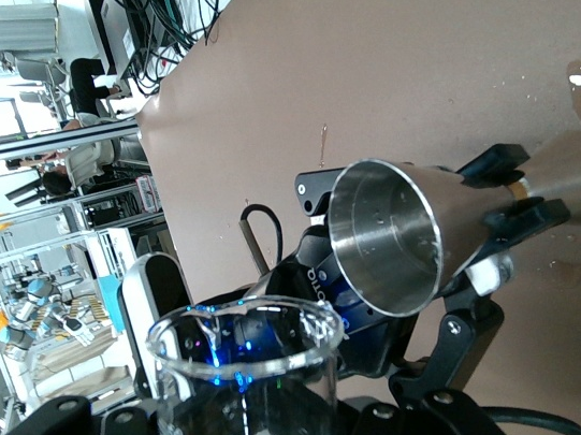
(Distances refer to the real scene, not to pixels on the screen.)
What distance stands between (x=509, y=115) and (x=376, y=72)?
0.500 feet

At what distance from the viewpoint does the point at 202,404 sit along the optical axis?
9.9cm

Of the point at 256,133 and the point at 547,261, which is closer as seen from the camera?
the point at 547,261

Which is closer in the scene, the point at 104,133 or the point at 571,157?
the point at 571,157

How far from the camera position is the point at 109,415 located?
4.02 inches

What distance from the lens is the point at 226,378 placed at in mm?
100

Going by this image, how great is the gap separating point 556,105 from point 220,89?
1.874 feet

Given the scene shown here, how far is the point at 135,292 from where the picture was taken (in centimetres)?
25.1

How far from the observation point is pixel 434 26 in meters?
0.367

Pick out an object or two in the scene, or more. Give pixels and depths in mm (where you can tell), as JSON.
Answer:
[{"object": "jigger", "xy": [403, 236], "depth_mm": 175}, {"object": "beaker", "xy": [242, 374]}]

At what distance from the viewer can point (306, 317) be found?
0.130 metres

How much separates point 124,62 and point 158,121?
168 mm

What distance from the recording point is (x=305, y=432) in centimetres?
10.1

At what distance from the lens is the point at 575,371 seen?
1.155 ft

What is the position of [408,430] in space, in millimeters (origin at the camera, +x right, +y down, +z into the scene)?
(29, 53, 102)

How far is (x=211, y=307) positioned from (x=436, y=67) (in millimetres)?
334

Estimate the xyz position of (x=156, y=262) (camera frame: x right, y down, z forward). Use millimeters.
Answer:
(-84, 28, 261)

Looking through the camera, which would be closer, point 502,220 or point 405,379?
point 502,220
